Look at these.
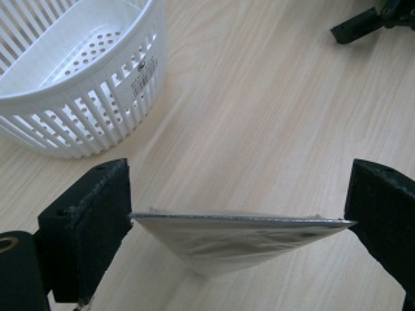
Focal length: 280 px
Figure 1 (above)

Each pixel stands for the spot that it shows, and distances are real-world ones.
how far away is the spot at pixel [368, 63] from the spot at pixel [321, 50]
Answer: 2.0 in
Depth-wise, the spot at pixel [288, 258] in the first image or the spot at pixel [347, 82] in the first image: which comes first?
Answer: the spot at pixel [288, 258] in the first image
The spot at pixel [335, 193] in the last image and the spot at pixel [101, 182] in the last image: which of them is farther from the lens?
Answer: the spot at pixel [335, 193] in the last image
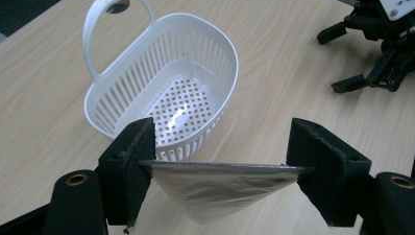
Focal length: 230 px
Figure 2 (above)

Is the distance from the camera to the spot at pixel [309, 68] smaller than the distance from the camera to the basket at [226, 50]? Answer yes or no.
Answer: no
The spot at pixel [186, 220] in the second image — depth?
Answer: 9.9 in
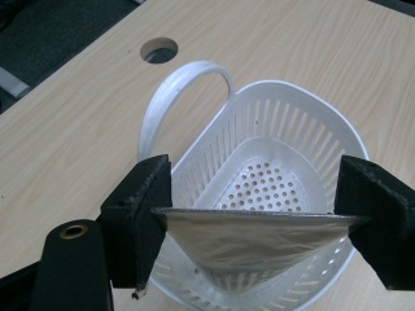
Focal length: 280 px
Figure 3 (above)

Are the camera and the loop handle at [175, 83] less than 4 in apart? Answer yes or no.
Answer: no
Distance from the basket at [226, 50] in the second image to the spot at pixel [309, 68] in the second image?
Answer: 7.2 in
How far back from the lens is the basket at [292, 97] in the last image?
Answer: 8.2 in
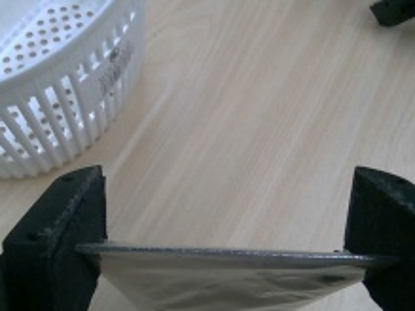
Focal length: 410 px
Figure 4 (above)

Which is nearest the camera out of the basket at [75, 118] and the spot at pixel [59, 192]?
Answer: the spot at pixel [59, 192]
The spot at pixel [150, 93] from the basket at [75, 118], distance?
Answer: 3.0 in
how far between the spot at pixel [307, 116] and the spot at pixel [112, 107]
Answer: 5.0 in
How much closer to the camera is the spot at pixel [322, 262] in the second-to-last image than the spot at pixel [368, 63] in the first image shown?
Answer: 4.1 in
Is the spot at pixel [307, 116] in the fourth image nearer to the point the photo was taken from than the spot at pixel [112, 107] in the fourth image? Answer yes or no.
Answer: no
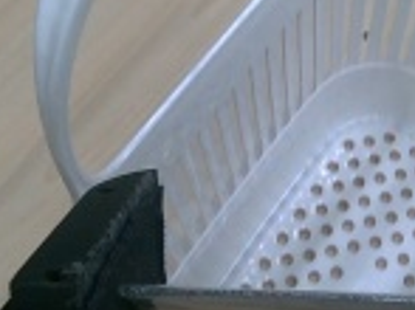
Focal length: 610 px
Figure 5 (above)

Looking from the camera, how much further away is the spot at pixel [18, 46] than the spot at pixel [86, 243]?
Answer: 8.2 in
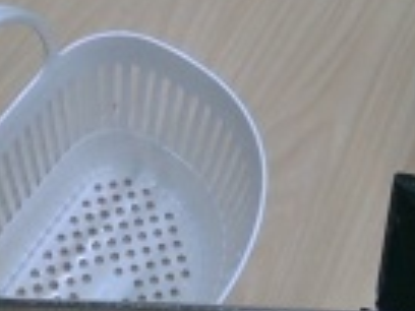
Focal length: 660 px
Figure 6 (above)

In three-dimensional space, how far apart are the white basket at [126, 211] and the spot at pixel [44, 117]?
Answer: 3.3 in
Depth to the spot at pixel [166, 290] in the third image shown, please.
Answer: 5.3 in
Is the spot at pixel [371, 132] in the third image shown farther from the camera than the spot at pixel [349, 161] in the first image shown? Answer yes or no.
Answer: yes
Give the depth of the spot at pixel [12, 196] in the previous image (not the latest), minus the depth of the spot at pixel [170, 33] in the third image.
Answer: -5.2 in
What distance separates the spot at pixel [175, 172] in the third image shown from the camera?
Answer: 7.1 in
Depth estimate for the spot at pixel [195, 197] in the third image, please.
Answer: 9.1 in
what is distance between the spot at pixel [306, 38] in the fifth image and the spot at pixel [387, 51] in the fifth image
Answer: 1.7 in
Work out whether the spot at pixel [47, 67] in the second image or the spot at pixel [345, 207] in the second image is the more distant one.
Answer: the spot at pixel [47, 67] in the second image
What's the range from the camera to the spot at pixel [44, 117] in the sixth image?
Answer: 11.6 in
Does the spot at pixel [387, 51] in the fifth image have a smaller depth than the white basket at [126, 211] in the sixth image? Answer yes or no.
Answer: yes
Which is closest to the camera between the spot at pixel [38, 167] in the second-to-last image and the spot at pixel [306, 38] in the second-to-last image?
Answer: the spot at pixel [306, 38] in the second-to-last image
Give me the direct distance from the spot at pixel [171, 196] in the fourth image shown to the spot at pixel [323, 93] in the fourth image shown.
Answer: 4.9 in
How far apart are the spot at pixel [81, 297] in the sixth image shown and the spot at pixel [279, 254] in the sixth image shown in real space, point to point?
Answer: 4.3 in
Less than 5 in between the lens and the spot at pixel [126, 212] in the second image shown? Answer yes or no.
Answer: yes
